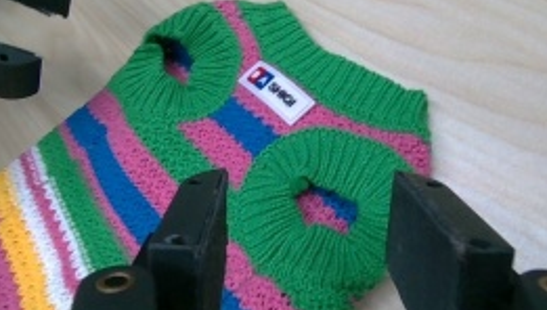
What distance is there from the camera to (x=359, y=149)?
0.166 meters

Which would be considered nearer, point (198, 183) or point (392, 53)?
point (198, 183)

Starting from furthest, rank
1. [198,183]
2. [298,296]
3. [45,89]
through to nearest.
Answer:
[45,89] → [298,296] → [198,183]

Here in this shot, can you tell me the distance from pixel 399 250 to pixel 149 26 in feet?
0.672

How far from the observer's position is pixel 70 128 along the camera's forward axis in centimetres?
22.0

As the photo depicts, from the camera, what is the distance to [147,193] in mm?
186

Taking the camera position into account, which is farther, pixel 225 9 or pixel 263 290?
pixel 225 9

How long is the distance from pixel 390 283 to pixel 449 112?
0.069 m

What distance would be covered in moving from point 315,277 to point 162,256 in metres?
0.084

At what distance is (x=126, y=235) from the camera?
0.180 metres

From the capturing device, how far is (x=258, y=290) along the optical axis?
5.81 inches

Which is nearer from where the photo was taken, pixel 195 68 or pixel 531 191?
pixel 531 191

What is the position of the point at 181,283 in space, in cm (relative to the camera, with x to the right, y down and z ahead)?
(-1.4, 2.0, 7.0)

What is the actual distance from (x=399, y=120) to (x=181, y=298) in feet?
0.388

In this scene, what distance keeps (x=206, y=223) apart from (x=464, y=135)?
12.1 cm

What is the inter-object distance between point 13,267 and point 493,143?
199 mm

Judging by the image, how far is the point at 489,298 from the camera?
0.071 meters

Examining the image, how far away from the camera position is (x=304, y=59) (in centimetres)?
19.6

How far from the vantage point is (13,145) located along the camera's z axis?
24.1cm

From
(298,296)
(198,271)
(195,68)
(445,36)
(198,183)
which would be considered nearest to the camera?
(198,271)

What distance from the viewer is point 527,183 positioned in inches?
5.98

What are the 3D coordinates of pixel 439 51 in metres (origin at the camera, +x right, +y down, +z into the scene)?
(0.067, -0.042, 0.188)

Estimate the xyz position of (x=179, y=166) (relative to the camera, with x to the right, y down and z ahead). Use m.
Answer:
(-0.039, 0.005, 0.188)
